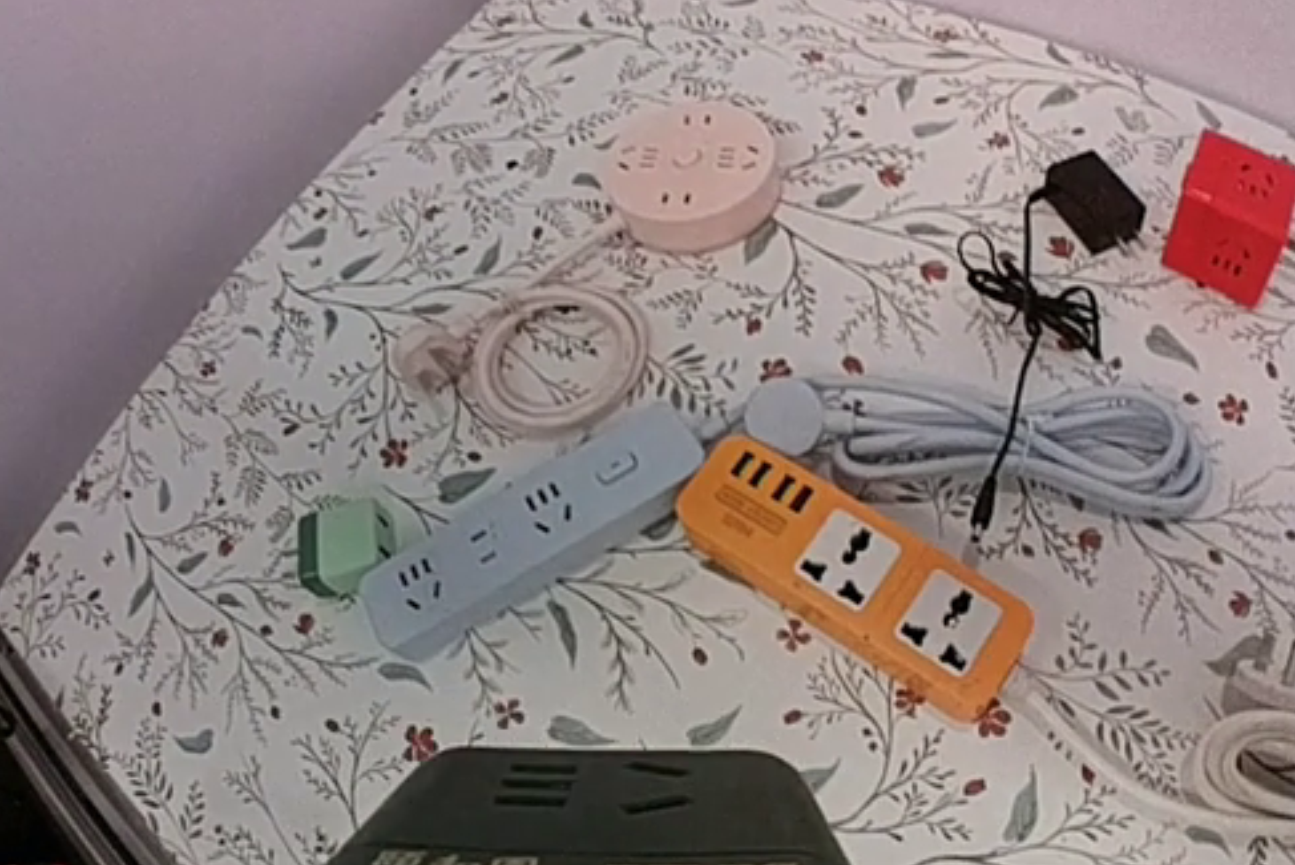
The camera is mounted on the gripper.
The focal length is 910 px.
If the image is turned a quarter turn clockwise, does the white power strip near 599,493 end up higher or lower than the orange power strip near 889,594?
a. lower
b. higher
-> b.
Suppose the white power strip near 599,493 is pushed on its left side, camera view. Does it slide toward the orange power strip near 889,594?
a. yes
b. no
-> a.
